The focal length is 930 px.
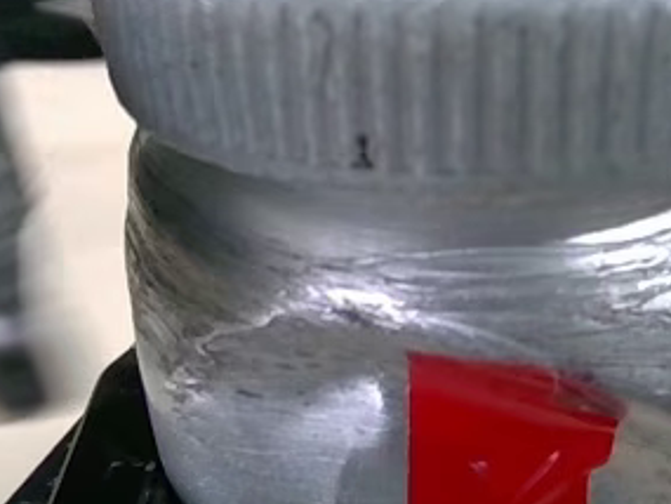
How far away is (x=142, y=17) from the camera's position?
5.4 centimetres

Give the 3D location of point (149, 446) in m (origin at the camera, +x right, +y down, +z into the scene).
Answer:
(-0.014, 0.014, 0.069)

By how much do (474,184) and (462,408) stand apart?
0.044 ft

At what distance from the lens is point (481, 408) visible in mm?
54

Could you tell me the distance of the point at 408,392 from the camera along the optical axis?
0.055 meters

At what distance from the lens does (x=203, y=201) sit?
5.7cm

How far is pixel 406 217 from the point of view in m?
0.052

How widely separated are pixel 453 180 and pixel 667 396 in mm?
18

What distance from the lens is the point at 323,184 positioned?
5.2cm

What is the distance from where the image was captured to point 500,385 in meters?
0.054

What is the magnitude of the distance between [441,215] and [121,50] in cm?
2.2

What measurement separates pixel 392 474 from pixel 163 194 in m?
0.023

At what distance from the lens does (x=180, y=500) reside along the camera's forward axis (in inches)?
2.65

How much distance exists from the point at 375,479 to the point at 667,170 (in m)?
0.025

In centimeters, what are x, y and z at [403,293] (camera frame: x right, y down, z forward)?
(0.4, 0.2, 5.3)

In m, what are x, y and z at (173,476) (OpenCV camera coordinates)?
(-0.012, 0.016, 0.067)

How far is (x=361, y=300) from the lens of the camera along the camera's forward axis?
5.4 cm

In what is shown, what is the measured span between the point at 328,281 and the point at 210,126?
0.011m
